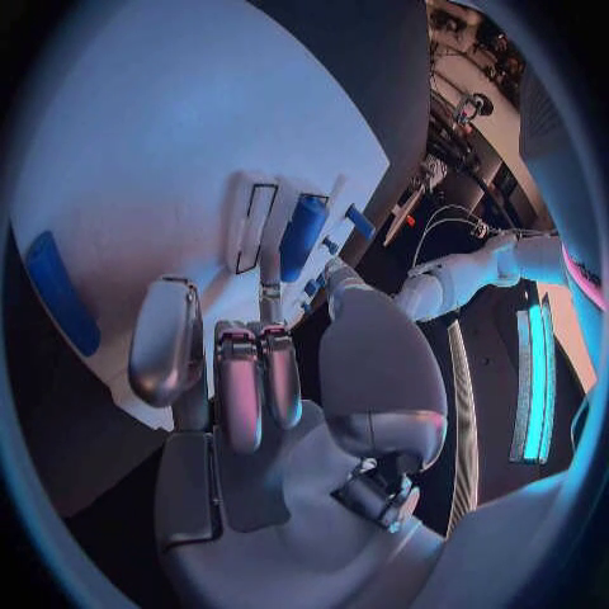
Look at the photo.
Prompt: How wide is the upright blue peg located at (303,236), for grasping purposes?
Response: It's about 2.5 cm across.

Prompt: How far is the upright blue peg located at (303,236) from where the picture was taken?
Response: Maybe 12.0 cm.

